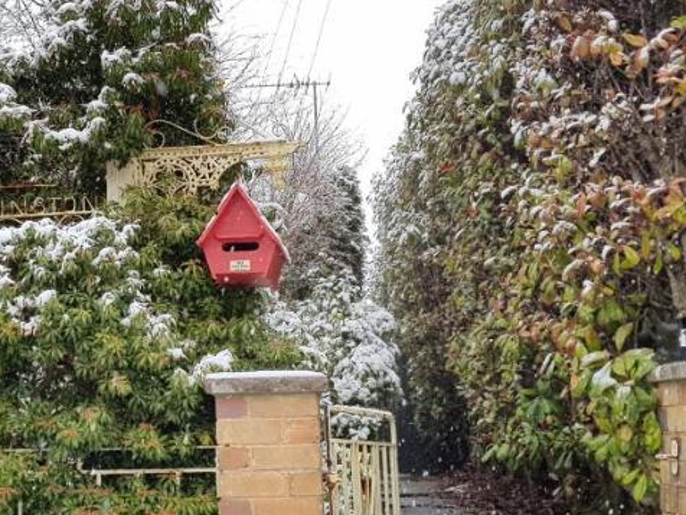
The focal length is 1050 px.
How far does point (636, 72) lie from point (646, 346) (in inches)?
63.4

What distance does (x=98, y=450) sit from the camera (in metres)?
5.28

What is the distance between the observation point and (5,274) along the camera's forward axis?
545cm

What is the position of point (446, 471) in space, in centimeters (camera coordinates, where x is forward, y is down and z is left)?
(1778, 350, -162)

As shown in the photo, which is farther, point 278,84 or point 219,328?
point 278,84

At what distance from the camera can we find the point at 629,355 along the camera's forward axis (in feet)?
19.1

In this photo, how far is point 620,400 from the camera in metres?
5.74

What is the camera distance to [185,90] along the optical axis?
661 cm

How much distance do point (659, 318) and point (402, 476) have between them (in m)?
11.4

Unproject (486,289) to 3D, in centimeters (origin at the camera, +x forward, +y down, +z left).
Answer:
(976, 29, -121)

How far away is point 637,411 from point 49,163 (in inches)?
145

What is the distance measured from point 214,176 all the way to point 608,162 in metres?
2.20

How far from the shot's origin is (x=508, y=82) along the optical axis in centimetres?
805

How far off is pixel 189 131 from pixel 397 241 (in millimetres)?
8800

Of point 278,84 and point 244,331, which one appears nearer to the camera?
point 244,331

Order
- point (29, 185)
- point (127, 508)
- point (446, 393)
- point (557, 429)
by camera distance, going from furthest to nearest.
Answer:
1. point (446, 393)
2. point (557, 429)
3. point (29, 185)
4. point (127, 508)

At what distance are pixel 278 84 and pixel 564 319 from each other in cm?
1159

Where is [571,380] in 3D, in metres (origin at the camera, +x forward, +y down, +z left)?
(6.58, 0.73, -1.30)

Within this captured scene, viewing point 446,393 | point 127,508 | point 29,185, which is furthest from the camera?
point 446,393

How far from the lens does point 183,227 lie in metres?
5.94

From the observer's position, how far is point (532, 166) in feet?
22.7

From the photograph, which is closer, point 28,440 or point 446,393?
point 28,440

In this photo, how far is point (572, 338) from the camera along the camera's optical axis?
610 centimetres
